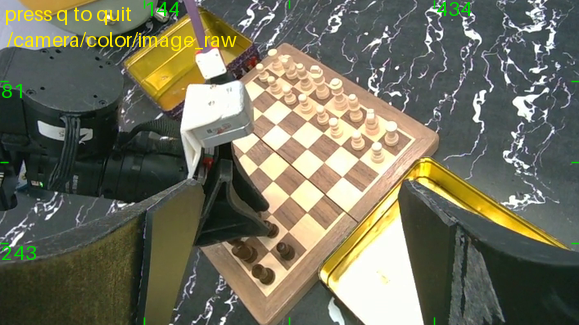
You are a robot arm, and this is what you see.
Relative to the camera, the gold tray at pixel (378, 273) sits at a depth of 37cm.
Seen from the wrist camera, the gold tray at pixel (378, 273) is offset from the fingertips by 7cm to the right.
